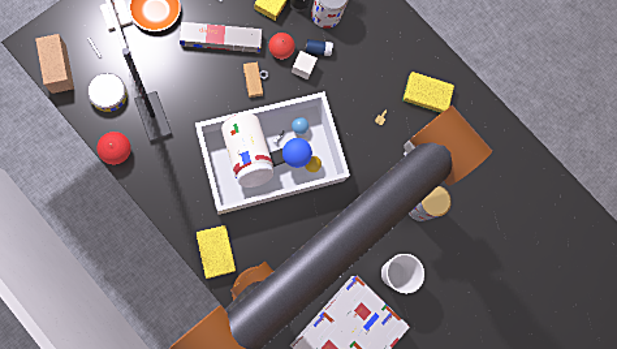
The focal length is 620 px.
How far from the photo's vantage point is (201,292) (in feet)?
6.890

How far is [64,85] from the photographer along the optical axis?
1.372m

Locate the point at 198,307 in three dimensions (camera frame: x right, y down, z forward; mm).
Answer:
(-366, 441, 2091)

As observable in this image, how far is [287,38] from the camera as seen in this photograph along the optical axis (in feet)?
4.730

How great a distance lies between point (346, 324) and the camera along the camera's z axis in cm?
135.2

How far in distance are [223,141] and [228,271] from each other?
29.6 cm

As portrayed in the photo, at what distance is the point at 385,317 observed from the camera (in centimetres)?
136.6

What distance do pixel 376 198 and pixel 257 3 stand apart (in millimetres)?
743

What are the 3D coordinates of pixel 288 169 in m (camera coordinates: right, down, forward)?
(-0.047, -0.011, 1.444)

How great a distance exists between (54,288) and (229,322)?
86.3cm

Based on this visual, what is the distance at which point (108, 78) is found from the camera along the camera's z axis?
139.0cm

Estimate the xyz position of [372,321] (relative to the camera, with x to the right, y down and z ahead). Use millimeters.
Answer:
(136, 310, 1360)

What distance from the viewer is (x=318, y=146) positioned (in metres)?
1.463

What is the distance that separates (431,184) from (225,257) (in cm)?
58.1

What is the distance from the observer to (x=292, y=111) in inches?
57.70

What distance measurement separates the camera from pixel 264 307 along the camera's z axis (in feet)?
2.723
